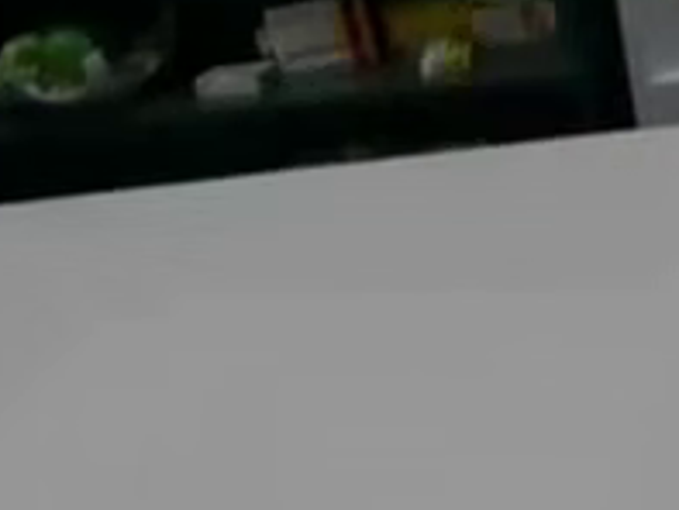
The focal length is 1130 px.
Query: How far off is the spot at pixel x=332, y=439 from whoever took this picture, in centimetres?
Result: About 48.9 cm from the camera.
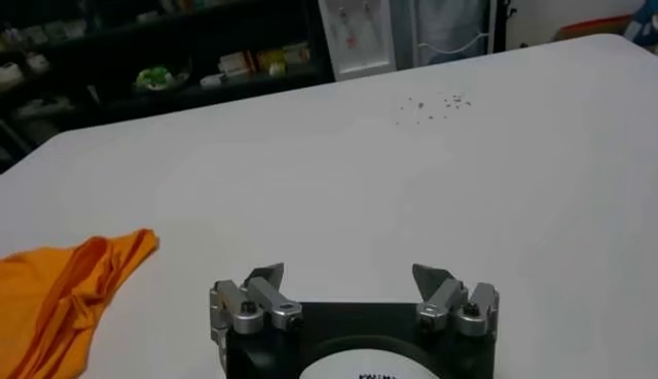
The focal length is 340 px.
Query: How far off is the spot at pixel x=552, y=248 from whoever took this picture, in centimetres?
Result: About 29.1 cm from the camera.
